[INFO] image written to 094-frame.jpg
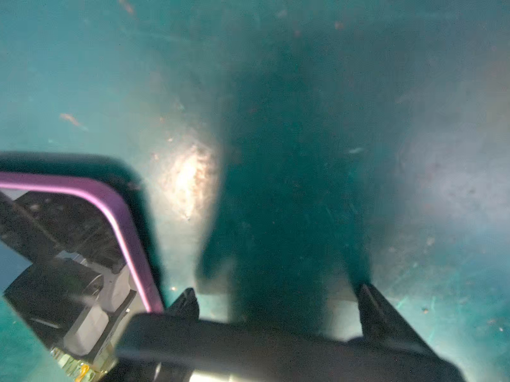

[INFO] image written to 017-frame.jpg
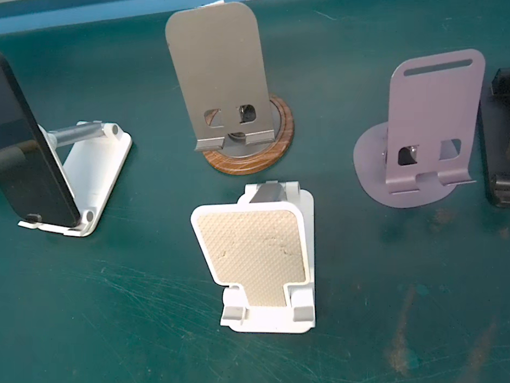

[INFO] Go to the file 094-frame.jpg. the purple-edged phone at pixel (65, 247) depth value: 9.5 cm
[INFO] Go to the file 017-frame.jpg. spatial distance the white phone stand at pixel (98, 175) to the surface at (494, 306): 35.0 cm
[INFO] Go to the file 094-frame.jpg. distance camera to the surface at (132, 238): 8.7 cm
